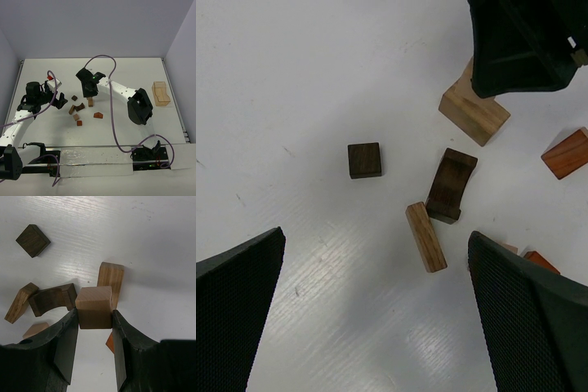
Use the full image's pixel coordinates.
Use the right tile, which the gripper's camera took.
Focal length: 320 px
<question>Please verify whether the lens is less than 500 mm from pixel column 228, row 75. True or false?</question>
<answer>true</answer>
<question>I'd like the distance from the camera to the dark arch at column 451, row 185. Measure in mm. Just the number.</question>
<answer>297</answer>
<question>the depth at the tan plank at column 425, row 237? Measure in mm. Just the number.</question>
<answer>269</answer>
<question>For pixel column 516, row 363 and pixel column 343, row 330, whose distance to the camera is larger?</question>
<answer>pixel column 343, row 330</answer>
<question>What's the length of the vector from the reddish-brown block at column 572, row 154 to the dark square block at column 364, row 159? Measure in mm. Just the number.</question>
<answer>196</answer>
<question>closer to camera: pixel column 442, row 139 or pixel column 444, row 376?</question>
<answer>pixel column 444, row 376</answer>
